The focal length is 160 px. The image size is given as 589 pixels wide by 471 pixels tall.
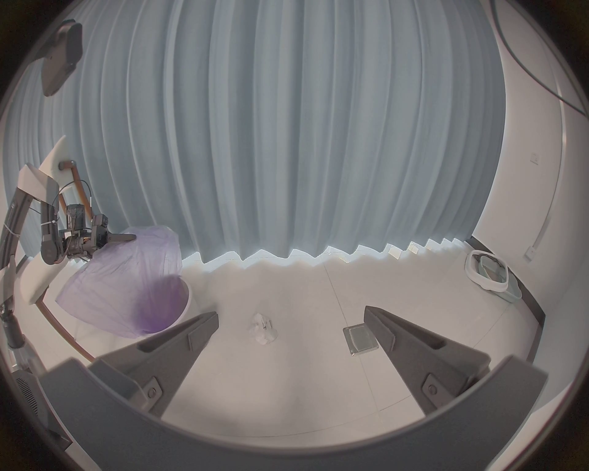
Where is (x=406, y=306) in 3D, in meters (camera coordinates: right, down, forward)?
(0.522, 0.321, 0.607)

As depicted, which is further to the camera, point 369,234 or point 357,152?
point 369,234

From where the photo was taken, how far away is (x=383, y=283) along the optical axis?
735 millimetres

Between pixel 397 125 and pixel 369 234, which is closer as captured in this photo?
pixel 397 125

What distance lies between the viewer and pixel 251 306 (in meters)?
0.638

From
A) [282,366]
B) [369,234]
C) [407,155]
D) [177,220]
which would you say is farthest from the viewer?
[369,234]

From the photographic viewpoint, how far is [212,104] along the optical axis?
1.545ft

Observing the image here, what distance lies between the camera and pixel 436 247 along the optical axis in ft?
3.137

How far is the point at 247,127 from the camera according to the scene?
531mm

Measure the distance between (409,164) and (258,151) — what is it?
2.328ft

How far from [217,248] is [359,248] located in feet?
2.812

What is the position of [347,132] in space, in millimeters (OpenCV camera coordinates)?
(225, -440, 573)

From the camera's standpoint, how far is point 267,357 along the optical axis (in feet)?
1.523

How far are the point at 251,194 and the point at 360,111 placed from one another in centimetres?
59.7

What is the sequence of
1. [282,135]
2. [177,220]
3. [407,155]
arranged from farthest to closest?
[177,220] → [407,155] → [282,135]

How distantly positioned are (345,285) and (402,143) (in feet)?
2.397

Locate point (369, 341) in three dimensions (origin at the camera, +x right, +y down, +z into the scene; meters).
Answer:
(0.284, 0.392, 0.499)

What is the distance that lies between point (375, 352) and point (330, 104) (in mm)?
927

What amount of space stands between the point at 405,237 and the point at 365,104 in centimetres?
77.4

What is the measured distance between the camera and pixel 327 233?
0.834 m

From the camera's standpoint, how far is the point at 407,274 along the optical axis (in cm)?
77.5

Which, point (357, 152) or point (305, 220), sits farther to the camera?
point (305, 220)

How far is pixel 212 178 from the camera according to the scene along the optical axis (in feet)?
2.111
